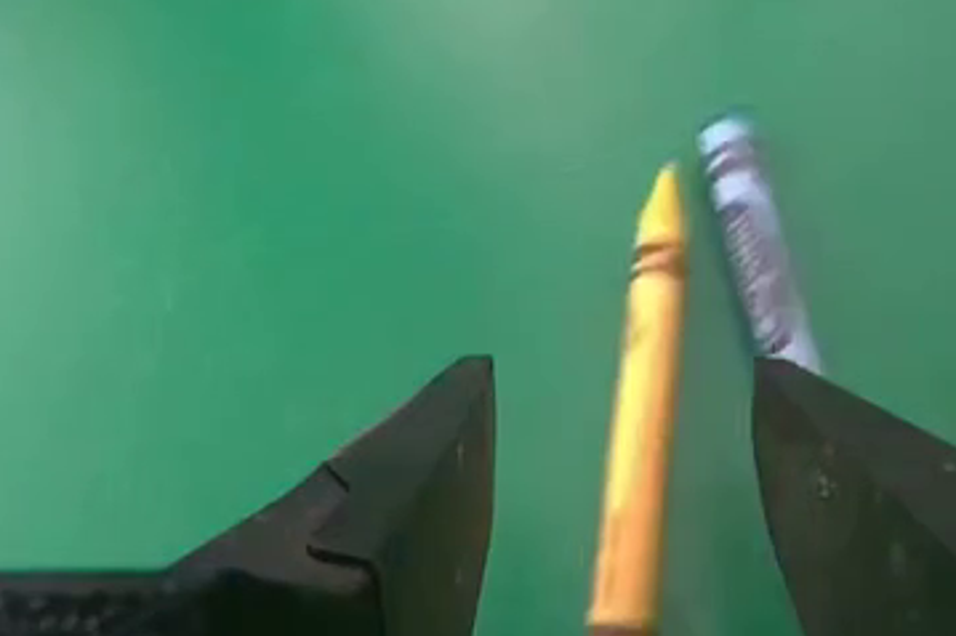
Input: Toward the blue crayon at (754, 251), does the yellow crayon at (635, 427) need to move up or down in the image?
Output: up
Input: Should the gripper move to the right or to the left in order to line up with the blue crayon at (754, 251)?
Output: right
